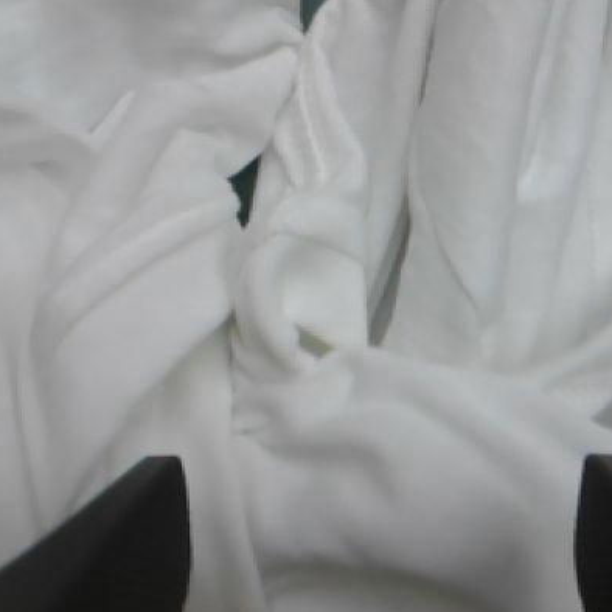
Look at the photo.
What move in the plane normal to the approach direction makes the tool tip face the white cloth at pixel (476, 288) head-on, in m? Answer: 0.018 m right, then 0.021 m up.
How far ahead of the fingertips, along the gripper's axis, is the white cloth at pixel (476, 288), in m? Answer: About 0.045 m.
